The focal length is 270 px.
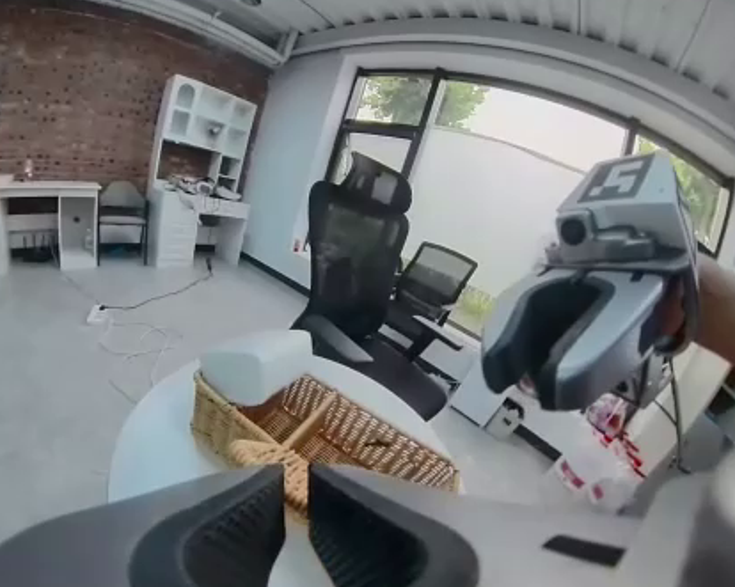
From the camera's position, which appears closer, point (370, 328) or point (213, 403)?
point (213, 403)

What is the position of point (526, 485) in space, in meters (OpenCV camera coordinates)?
(1.091, 1.155, 1.418)

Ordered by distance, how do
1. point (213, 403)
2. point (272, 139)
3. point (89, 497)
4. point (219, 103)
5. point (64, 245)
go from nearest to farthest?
point (213, 403)
point (89, 497)
point (64, 245)
point (219, 103)
point (272, 139)

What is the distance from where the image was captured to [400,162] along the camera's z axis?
2644 millimetres

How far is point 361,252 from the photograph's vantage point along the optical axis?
1068 mm

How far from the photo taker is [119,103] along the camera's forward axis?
1603mm

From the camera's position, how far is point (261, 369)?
216 mm

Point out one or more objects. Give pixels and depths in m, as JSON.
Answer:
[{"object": "box", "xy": [331, 431], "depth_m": 0.330}]

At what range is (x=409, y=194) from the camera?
1.128 m

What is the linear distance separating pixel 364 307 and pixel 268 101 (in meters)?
3.225

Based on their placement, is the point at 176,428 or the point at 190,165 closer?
the point at 176,428

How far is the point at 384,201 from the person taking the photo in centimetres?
108.2

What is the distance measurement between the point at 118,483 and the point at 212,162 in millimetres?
3379

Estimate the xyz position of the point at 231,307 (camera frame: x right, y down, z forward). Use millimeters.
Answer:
(-1088, 98, 1973)

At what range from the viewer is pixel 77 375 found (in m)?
0.734

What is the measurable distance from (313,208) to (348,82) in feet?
8.706

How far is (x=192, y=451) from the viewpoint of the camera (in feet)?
0.746

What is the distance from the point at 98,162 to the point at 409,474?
3274 mm
